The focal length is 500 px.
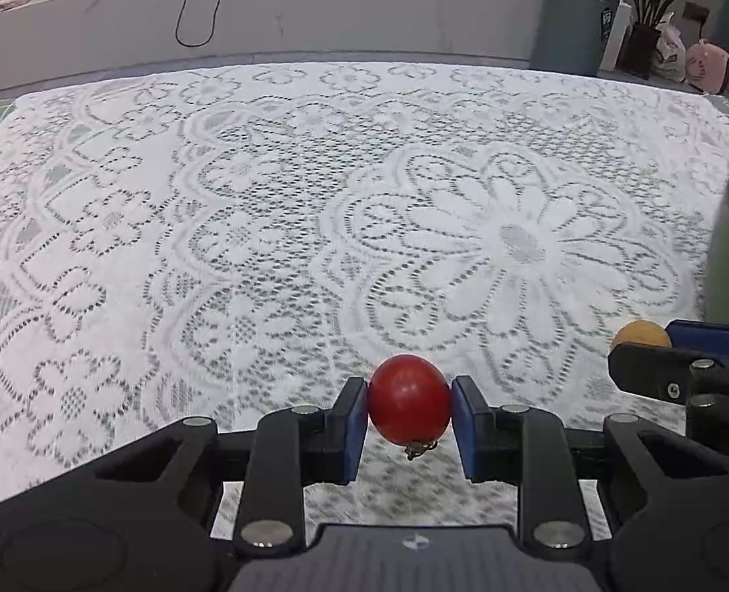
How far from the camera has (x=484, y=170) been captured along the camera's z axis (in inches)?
14.30

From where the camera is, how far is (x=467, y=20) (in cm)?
151.4

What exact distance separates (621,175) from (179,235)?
355mm

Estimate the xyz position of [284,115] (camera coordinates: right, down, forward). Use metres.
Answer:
(-0.071, -0.155, 0.407)

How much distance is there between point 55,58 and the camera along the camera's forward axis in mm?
1356

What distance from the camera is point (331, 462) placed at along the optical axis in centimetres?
10.3

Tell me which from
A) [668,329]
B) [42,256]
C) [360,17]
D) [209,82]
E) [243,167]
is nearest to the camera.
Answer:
[668,329]

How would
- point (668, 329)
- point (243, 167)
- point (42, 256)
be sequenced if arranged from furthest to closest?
point (243, 167) > point (42, 256) > point (668, 329)

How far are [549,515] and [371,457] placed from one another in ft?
0.50

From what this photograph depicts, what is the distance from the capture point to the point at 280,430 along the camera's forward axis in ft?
0.32

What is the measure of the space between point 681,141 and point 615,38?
5.049ft

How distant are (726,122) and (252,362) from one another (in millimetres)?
658

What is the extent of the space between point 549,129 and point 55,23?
168.9cm

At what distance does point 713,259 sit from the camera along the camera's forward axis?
238 millimetres

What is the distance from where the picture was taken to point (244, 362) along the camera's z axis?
0.784 ft

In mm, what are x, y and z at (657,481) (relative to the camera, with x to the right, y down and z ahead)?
(46, 30, 66)

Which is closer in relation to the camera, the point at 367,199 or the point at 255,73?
the point at 367,199

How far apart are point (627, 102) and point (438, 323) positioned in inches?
17.16

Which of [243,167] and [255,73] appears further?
[255,73]

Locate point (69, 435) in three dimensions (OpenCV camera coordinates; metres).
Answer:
(-0.142, 0.067, 0.201)

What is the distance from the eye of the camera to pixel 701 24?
5.818 ft

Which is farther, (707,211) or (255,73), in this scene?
(255,73)

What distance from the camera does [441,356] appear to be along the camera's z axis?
247 mm
